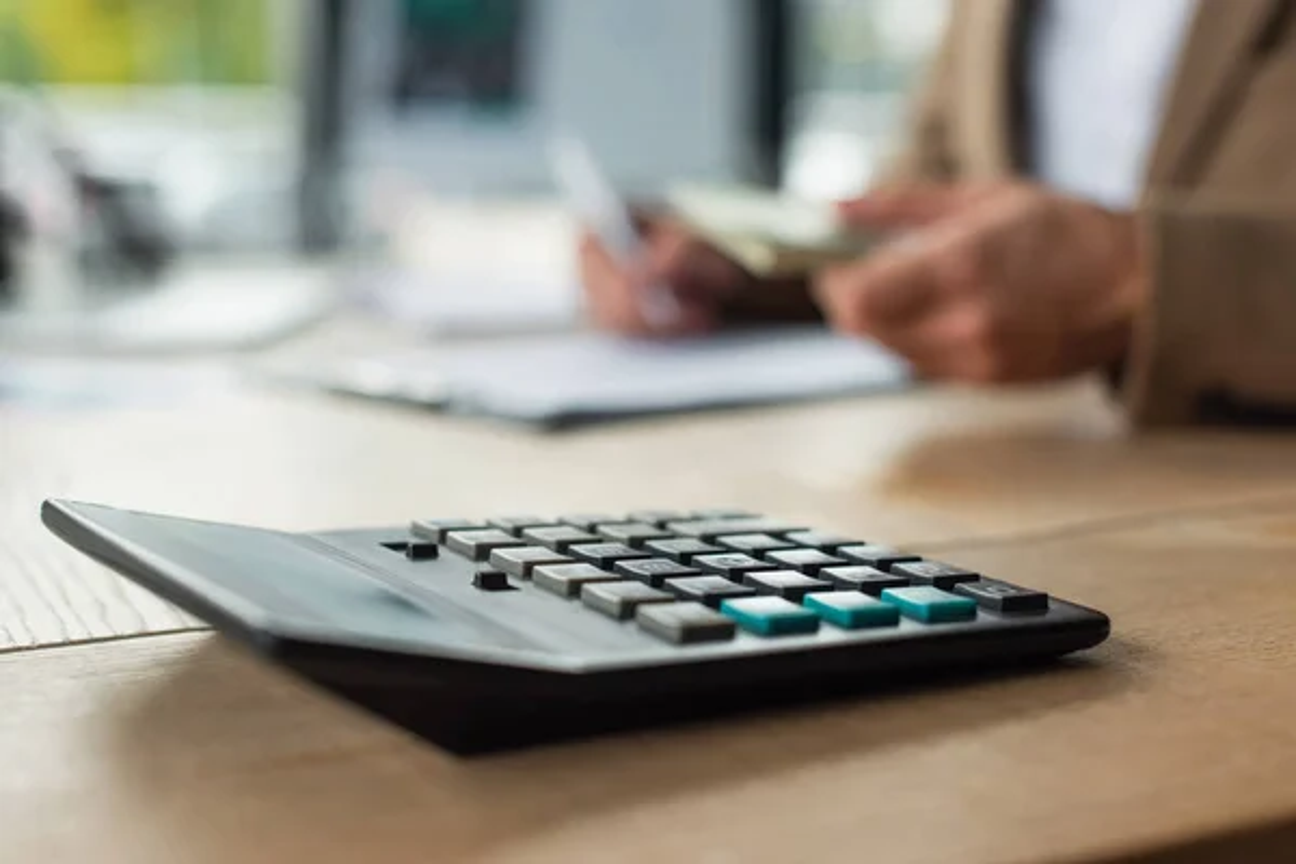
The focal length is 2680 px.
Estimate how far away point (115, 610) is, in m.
0.571
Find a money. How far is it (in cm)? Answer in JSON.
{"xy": [767, 227], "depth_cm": 88.6}
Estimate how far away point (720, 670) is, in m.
0.496
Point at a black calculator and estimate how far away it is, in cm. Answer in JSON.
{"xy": [586, 614], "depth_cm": 51.4}
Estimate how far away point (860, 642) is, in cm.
51.1
